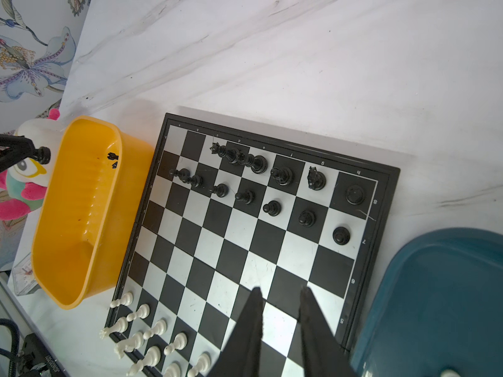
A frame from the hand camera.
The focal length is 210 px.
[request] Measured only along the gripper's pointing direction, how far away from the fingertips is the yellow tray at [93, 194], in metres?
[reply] 0.272 m
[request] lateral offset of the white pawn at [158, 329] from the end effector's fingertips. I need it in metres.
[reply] Left 0.147 m
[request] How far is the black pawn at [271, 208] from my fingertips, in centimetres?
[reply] 12.0 cm
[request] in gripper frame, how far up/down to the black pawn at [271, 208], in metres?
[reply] Down 0.033 m
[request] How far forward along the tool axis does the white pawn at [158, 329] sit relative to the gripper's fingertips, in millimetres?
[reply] 95 mm
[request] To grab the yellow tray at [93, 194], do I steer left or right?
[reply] Left
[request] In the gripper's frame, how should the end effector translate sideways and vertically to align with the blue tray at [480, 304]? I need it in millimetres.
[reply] Right 164 mm / down 74 mm
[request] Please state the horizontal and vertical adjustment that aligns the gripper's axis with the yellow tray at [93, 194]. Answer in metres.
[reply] Left 0.334 m / down 0.109 m
